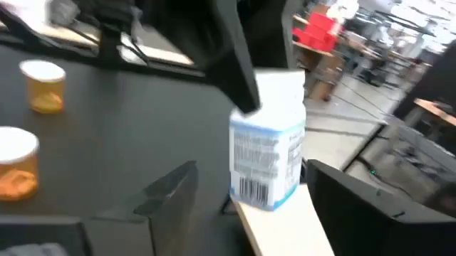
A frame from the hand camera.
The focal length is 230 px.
(1) Suppose the small bottle seen at column 19, row 143 gets towed away from the white bottle seen at column 266, row 131. Which side of the small bottle seen at column 19, row 143 is at the back, right or left?
Solution: right
(2) If a lamp at the camera lit two equally pale objects, which would get less light, the small bottle seen at column 19, row 143 or the white bottle seen at column 266, row 131?
Solution: the small bottle
(3) Which way should the wrist shift in the image, left or right, to go from hovering above the white bottle seen at column 266, row 131 to hovering above the small bottle seen at column 19, row 143?
Solution: left
